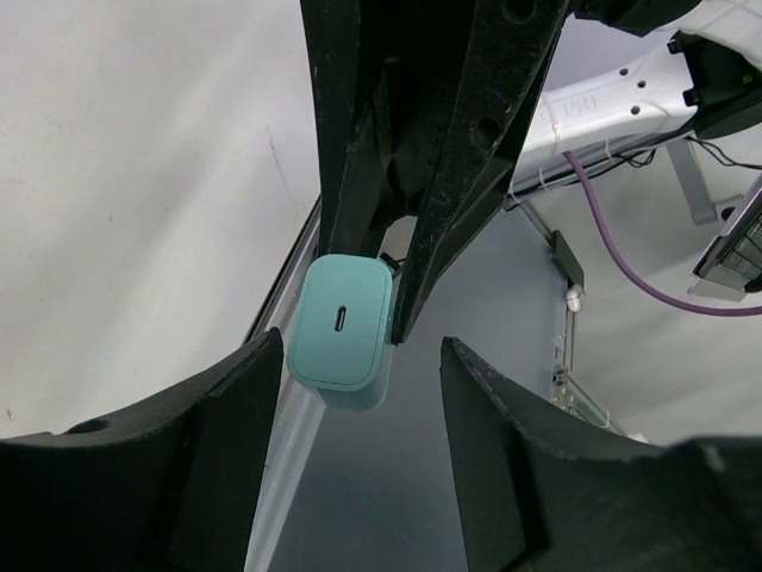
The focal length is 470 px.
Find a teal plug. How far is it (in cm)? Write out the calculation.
Pixel: (339, 348)
Opposite edges: (295, 325), (389, 337)
Size in pixels = sqrt((389 - 295)^2 + (337 - 325)^2) = 95 px
Actual size ≈ 2.8 cm
Depth = focal length * actual size / size in pixels = 470 * 2.8 / 95 = 13.9 cm
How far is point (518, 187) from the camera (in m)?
0.784
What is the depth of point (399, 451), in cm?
49.6
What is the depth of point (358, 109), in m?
0.147
